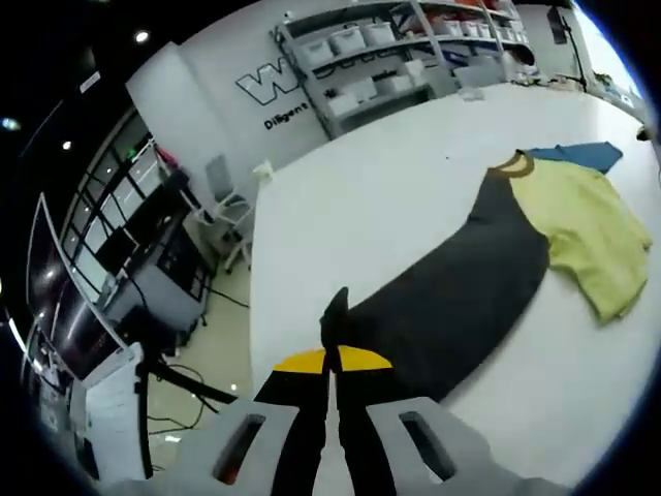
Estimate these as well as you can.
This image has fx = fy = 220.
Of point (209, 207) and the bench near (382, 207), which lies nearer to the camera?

bench near (382, 207)

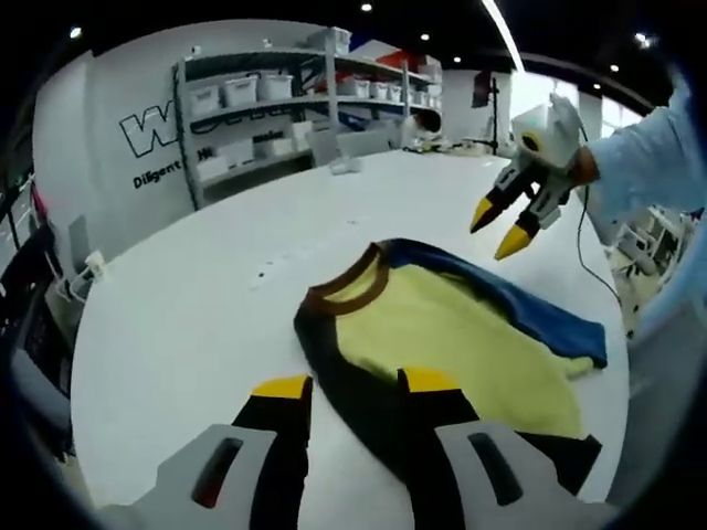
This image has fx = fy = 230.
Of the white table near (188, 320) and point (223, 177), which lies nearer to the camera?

white table near (188, 320)

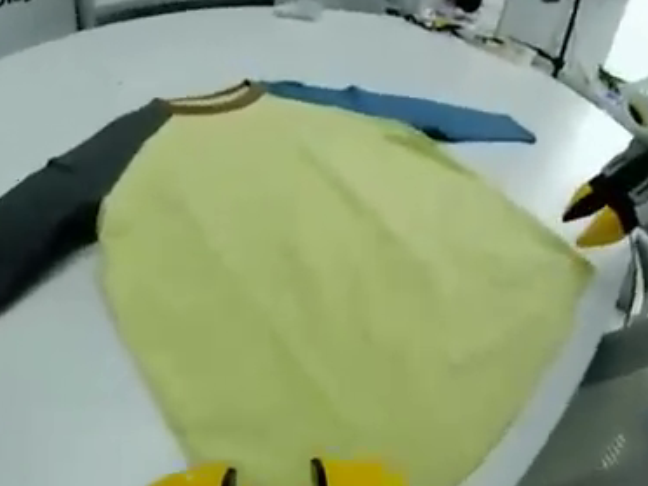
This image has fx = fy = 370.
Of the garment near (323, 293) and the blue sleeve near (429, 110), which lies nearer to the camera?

garment

